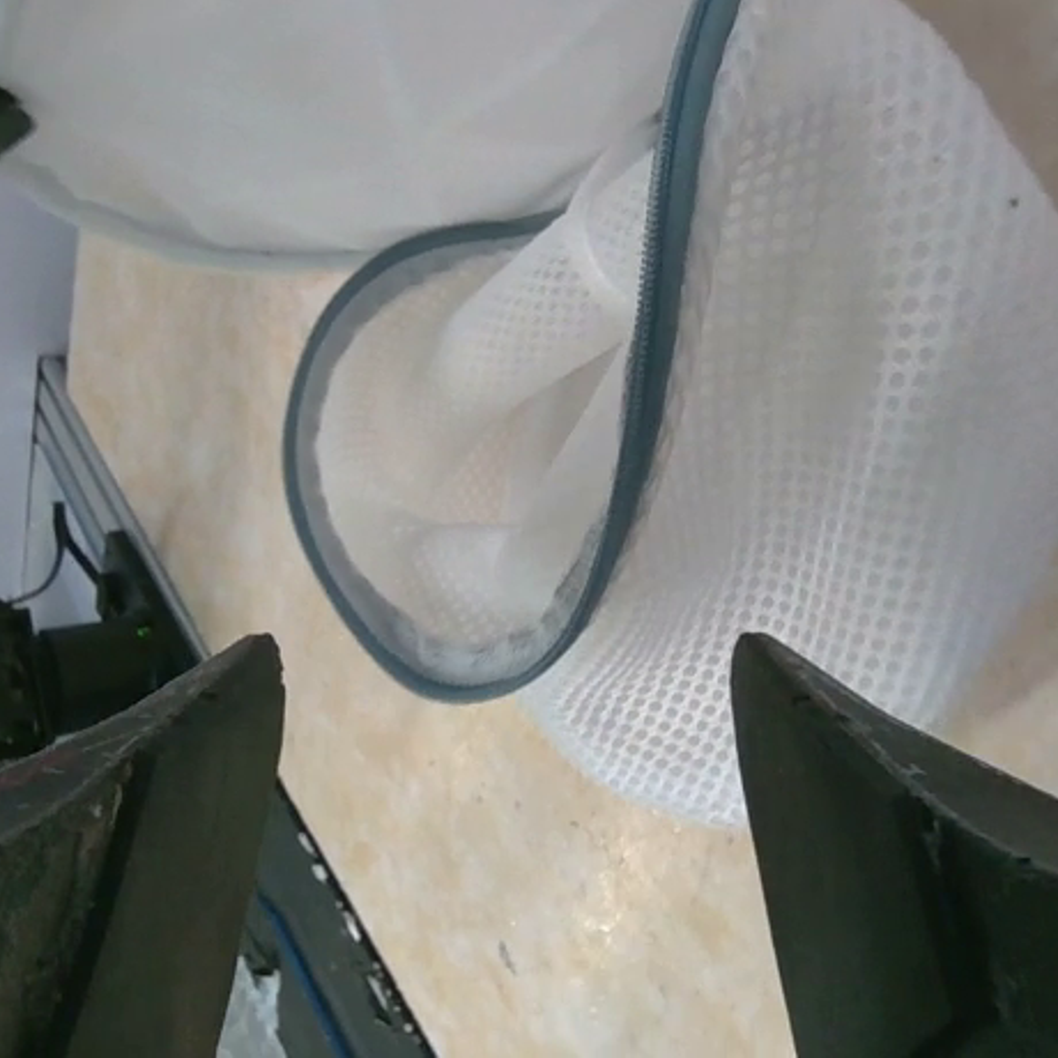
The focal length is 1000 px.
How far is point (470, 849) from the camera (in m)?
0.36
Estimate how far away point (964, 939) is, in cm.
7.1
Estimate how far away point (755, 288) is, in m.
0.16
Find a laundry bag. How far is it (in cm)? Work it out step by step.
Pixel: (679, 426)
Opposite edges: (422, 692), (1027, 168)
Size in the image = √((1027 − 422)² + (692 − 168)²) = 800 px
Real size ≈ 14.4 cm
Depth = focal length × real size ÷ size in the image = 1000 × 14.4 ÷ 800 = 18.0 cm
